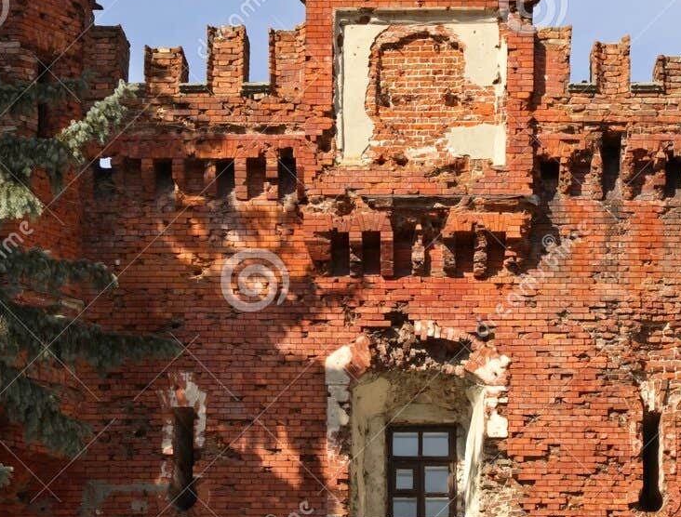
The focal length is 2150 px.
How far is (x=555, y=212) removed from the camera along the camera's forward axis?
2278 centimetres

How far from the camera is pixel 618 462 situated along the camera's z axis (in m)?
22.0

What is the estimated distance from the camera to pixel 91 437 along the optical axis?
22.0 m

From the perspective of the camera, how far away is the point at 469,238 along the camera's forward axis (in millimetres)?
22517

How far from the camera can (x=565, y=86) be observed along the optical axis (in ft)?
75.3

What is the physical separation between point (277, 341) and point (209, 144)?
226 cm

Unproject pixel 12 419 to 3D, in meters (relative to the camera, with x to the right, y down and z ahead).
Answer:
(-3.11, 1.53, 20.61)

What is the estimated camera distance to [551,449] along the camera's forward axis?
22.0 metres

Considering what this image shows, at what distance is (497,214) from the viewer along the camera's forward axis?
22.4 meters

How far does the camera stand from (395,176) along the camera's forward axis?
2265 centimetres

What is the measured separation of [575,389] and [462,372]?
1171 mm

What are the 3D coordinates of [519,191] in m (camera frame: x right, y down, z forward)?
(1.87, -0.70, 22.47)

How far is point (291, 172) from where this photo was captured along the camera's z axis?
2303 cm

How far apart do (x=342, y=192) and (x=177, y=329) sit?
7.35 feet

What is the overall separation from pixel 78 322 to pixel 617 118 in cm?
626

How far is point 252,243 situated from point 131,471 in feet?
8.94

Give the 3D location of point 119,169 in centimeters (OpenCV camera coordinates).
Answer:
(-236, -95, 2303)

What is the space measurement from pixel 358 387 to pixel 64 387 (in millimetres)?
3042
